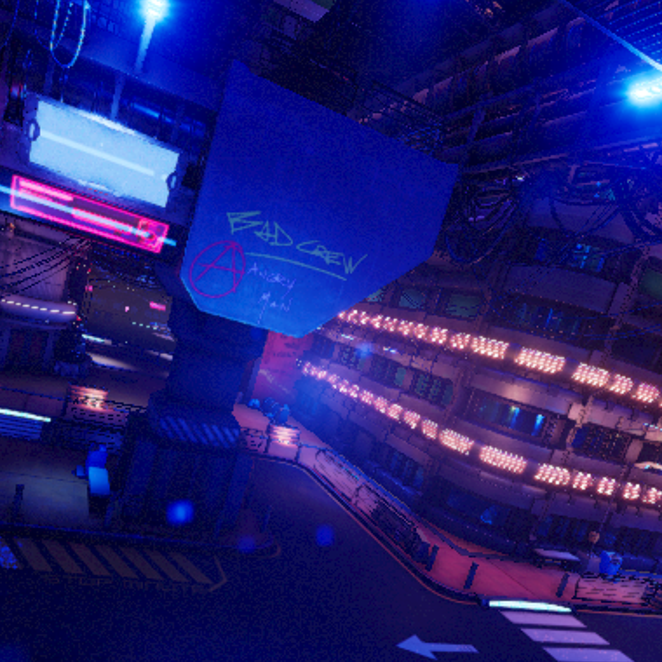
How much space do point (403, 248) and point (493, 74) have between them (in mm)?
7374

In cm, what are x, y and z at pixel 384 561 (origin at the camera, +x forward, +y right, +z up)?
(2087, 206, -909)

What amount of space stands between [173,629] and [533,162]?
54.5 feet

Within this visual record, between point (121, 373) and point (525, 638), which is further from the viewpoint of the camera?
point (121, 373)

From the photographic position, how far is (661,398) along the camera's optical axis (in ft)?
88.4

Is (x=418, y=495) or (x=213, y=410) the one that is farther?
(x=418, y=495)

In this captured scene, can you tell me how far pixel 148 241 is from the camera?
15.6 meters

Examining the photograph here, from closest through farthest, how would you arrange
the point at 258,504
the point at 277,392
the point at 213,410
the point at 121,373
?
1. the point at 213,410
2. the point at 258,504
3. the point at 121,373
4. the point at 277,392

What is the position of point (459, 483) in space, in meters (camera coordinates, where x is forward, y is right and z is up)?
(26.75, 6.14, -7.52)

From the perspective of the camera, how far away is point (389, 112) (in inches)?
1066

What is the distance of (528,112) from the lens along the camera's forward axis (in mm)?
19801

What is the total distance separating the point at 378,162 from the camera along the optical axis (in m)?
17.1

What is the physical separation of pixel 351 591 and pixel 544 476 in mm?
11935

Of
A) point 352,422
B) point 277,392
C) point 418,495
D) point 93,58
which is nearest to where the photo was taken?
point 93,58

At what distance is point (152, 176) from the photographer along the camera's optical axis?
1443 centimetres

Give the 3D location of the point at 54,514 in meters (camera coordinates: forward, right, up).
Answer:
(16.05, -8.63, -5.74)

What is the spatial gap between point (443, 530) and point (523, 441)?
18.8ft

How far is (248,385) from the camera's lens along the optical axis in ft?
145

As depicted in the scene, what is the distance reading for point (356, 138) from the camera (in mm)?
16681

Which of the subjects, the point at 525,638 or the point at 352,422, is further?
the point at 352,422

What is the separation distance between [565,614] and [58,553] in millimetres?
18854

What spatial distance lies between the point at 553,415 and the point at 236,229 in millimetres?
18018

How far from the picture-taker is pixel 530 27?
1940 centimetres
